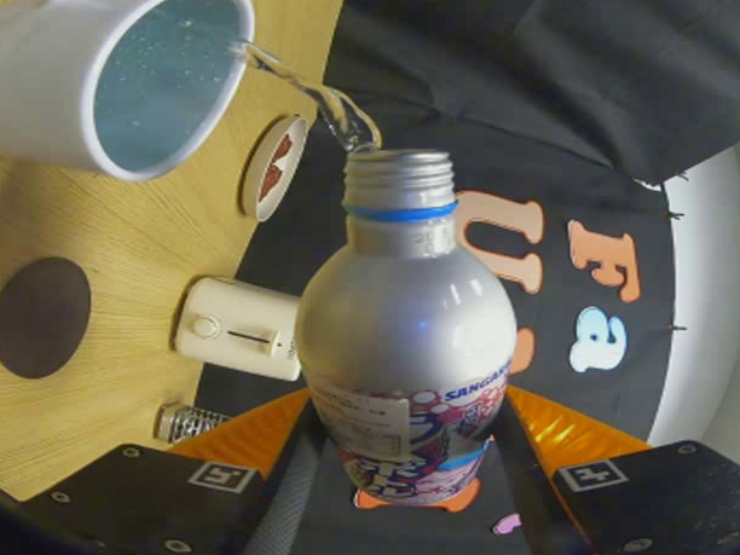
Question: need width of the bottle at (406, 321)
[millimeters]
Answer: about 60 millimetres

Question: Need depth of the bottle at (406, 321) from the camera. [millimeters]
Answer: about 92 millimetres

